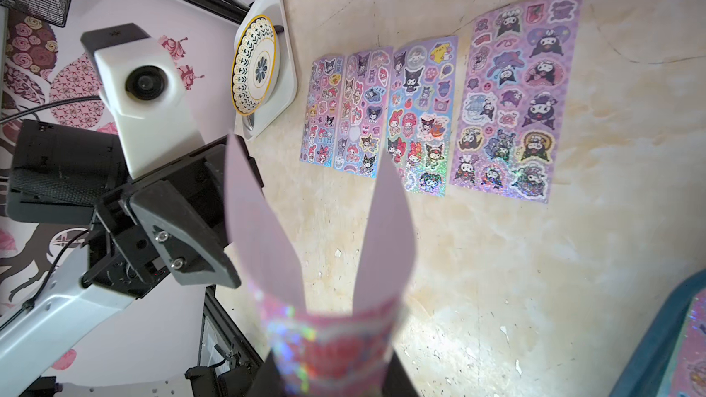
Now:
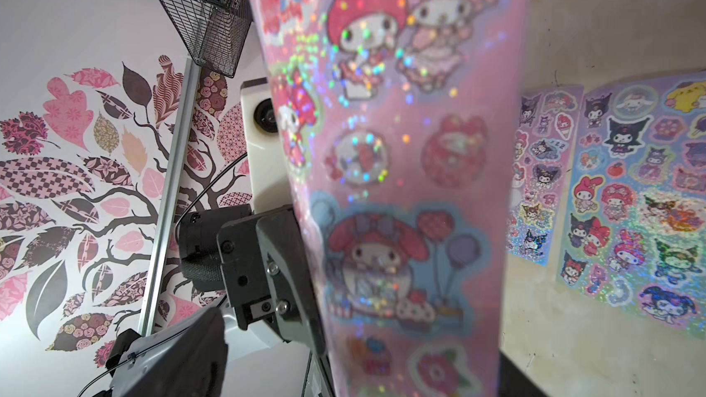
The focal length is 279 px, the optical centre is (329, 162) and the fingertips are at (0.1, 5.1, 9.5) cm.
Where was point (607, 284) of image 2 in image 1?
[404, 178]
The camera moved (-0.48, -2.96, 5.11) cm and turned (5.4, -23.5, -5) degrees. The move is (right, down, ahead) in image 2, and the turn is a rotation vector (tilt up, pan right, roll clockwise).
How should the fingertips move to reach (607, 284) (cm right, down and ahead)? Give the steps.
Match in image 1: (404, 178)
Lens distortion: small, but non-square pixels can throw off triangulation
Estimated depth ~ 22.4 cm
Right of the camera ~ 22.4 cm
Down from the camera ~ 9.2 cm
From the fingertips = (right, down, depth) - fingertips = (22.4, 9.2, 22.4) - (0.1, 5.1, 9.5) = (22.3, 4.1, 12.9) cm
If I closed now, would that point be between the fingertips? no
